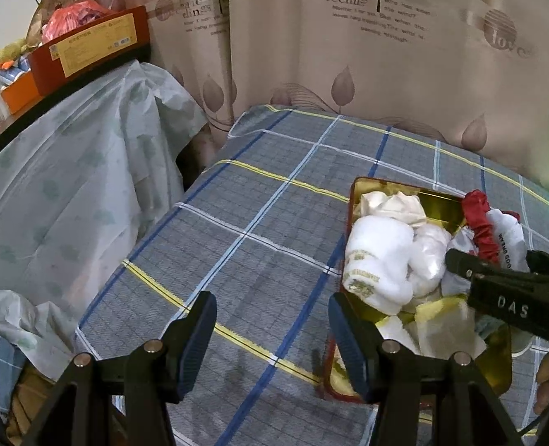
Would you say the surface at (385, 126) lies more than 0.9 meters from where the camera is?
Nope.
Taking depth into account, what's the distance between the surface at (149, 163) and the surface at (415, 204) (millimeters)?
706 millimeters.
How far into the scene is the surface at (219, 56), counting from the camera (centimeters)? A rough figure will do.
41 centimeters.
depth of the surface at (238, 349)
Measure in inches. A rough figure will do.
8 inches.
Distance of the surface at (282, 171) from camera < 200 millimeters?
Nope.
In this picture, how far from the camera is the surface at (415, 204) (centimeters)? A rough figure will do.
23 centimeters.
